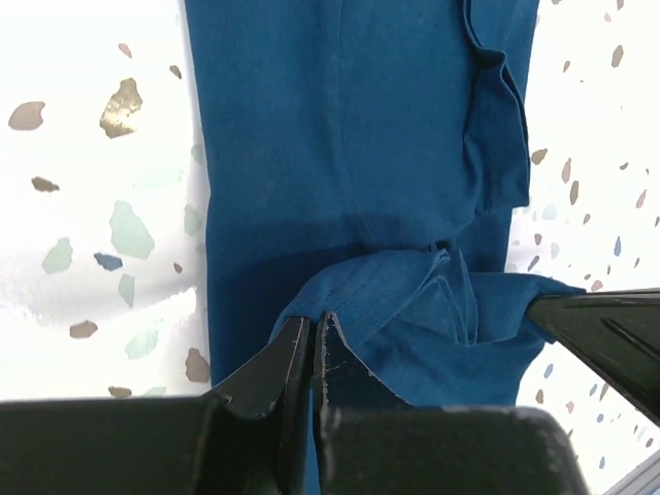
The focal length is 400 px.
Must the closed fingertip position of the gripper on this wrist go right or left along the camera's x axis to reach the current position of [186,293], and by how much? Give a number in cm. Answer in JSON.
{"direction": "left", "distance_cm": 6.3}

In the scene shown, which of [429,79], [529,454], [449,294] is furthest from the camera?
[429,79]

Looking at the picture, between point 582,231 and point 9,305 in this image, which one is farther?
point 582,231

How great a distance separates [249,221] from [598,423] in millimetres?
471

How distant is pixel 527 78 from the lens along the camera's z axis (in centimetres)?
26.4

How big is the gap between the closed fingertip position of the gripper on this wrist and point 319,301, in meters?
0.006

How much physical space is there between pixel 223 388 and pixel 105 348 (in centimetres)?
13.1

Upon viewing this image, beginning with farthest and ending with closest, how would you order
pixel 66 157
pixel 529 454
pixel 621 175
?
1. pixel 621 175
2. pixel 66 157
3. pixel 529 454

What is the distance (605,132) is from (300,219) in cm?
29.0

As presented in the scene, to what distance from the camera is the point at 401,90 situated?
21.9 centimetres

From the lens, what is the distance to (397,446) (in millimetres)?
31

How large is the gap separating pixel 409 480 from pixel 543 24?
1.068 feet

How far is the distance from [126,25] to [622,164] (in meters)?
0.394

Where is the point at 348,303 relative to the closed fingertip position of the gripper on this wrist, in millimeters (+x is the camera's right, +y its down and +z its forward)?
(13, -4, 11)

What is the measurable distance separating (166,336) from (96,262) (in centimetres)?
4.7

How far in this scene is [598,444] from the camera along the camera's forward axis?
458 millimetres

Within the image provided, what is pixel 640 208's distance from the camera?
391 mm

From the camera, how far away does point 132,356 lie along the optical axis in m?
0.184

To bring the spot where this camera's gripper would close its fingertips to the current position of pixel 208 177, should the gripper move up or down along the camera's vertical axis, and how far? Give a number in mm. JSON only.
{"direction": "up", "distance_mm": 57}

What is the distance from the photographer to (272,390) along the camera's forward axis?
0.249 ft

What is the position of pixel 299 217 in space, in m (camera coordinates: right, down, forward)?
(-0.018, -0.017, 0.201)

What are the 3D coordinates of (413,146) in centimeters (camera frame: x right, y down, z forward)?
(4.4, -5.9, 23.0)

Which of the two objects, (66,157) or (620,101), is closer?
(66,157)

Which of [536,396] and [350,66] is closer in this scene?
[350,66]

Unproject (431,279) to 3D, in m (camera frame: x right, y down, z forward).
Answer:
(0.044, 0.014, 0.188)

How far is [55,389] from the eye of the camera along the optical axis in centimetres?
17.1

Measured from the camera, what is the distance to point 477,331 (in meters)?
0.212
